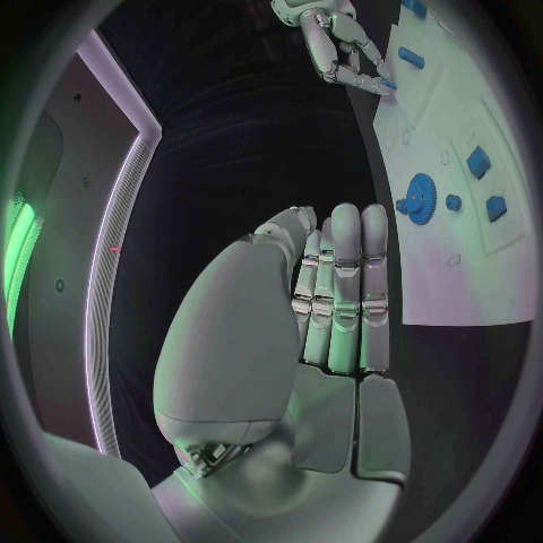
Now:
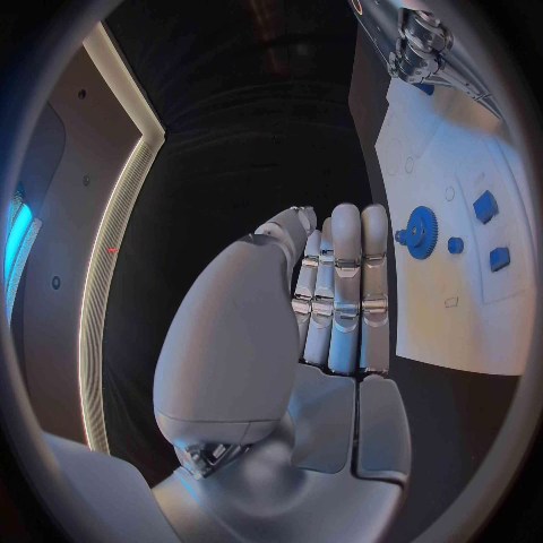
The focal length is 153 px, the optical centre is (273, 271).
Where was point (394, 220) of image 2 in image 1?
[394, 191]
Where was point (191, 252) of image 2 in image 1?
[194, 243]
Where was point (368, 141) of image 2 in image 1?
[366, 122]
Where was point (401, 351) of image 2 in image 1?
[407, 318]
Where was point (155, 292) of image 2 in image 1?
[159, 286]
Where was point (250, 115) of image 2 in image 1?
[247, 105]
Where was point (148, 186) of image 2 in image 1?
[148, 182]
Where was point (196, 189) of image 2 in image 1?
[196, 181]
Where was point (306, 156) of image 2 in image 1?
[304, 141]
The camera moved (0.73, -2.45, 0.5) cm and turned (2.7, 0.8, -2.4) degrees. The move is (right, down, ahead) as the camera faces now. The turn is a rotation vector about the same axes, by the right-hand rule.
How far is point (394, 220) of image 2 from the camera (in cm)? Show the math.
Match in image 1: (394, 191)
Lens distortion: too large to triangulate
Estimated depth ≈ 22.8 cm
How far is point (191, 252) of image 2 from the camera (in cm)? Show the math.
Match in image 1: (194, 243)
Lens distortion: too large to triangulate
Estimated depth ≈ 76.7 cm
